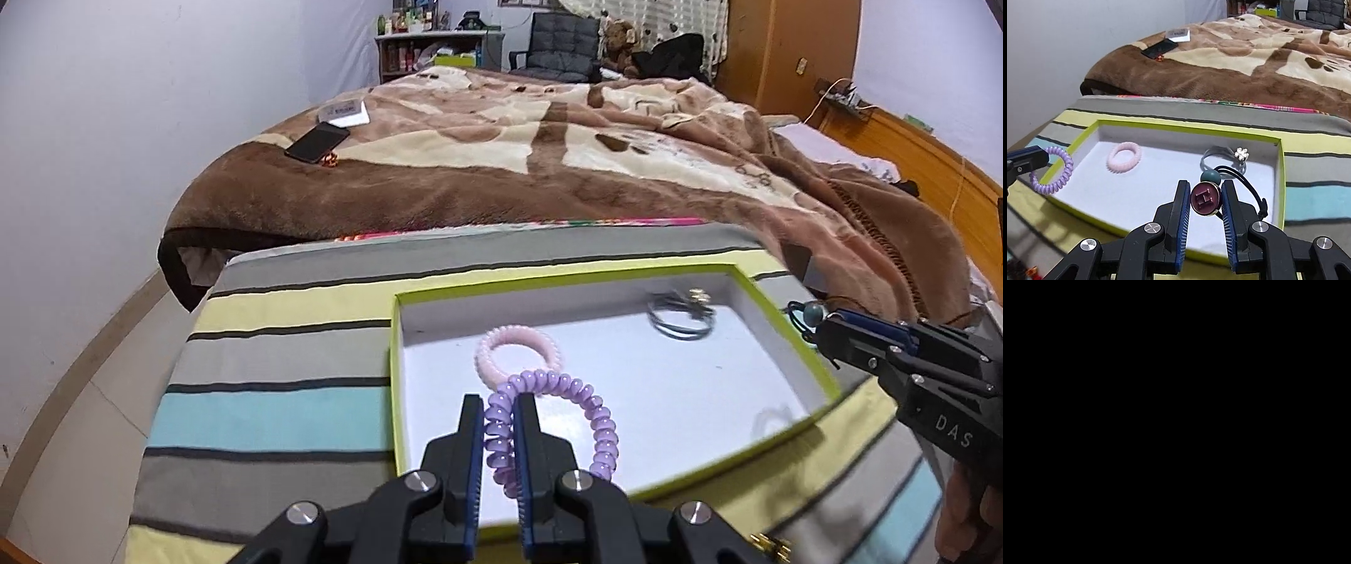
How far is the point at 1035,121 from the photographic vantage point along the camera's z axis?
130.3 centimetres

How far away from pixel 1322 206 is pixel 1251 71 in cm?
53.9

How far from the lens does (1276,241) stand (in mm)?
62

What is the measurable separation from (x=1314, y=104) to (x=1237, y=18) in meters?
1.14

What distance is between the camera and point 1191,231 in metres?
0.20

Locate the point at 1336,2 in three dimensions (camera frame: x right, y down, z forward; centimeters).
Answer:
(160.3, -144.9, 137.8)

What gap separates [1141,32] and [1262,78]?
55.61 inches

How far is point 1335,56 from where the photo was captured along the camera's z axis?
2.238 feet

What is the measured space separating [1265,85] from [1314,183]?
0.39 meters

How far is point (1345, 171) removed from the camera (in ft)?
0.68

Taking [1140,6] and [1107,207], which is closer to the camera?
[1107,207]

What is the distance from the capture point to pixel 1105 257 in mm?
65

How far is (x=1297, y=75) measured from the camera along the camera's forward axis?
0.58 metres

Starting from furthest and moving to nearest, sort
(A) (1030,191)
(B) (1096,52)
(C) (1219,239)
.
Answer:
1. (B) (1096,52)
2. (A) (1030,191)
3. (C) (1219,239)

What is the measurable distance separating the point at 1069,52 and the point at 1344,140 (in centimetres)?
161.0

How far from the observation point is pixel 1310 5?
1.65m

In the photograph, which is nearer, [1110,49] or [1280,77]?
[1280,77]

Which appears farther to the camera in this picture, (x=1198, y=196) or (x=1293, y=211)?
(x=1293, y=211)

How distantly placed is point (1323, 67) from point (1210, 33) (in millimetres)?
588

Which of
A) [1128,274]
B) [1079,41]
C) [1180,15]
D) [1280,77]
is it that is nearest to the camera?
[1128,274]

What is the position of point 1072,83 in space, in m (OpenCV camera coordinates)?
(-0.814, -0.411, 1.407)

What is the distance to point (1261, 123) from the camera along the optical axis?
30.8 centimetres

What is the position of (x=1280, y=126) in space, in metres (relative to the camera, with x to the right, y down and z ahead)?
(0.155, -0.020, 0.297)
